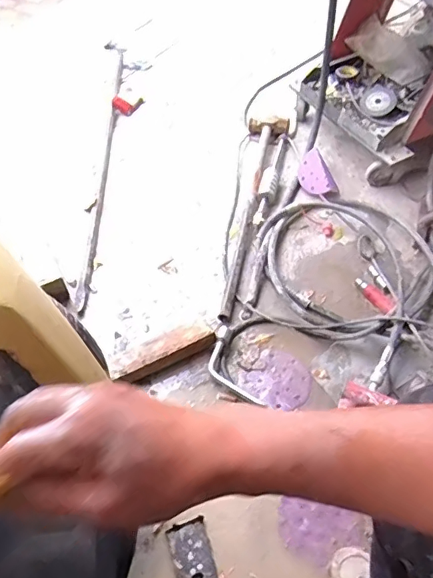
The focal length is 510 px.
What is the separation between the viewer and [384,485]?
0.308 meters

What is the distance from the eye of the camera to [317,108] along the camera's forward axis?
1.480 metres

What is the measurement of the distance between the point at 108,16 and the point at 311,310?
1.867 meters

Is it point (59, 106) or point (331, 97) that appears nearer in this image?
point (331, 97)

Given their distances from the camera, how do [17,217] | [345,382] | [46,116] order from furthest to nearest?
[46,116], [17,217], [345,382]

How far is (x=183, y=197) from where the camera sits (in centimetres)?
139.9

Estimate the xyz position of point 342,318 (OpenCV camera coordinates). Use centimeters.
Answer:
(27.5, 6.3, 110.2)

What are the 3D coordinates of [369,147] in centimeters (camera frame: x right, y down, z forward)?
(40.7, -37.5, 135.5)

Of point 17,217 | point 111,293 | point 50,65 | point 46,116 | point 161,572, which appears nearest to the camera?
point 161,572

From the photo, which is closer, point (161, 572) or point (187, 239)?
point (161, 572)

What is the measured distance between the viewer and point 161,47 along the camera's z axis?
1.849 metres

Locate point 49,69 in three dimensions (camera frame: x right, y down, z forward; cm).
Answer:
(-66.0, -86.7, 207.7)

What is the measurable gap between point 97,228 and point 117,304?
250mm

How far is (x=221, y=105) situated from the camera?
1684mm

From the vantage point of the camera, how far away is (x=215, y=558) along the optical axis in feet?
2.724

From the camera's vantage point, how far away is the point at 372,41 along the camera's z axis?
4.794 feet

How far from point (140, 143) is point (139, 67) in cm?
42.0

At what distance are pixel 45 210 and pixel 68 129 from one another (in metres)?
0.414

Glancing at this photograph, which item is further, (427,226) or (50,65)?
(50,65)

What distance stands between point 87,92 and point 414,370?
1.478m

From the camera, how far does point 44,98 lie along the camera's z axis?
6.336ft

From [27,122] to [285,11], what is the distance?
0.993 meters

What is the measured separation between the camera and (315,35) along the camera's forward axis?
1.744 m
